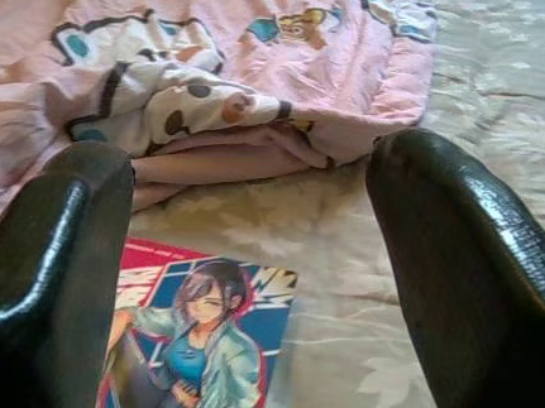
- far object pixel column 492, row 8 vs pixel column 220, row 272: Pixel column 492, row 8.
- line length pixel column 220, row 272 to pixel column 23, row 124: 17.3 cm.
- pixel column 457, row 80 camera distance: 62.2 cm.
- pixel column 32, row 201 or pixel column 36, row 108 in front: Pixel column 32, row 201.
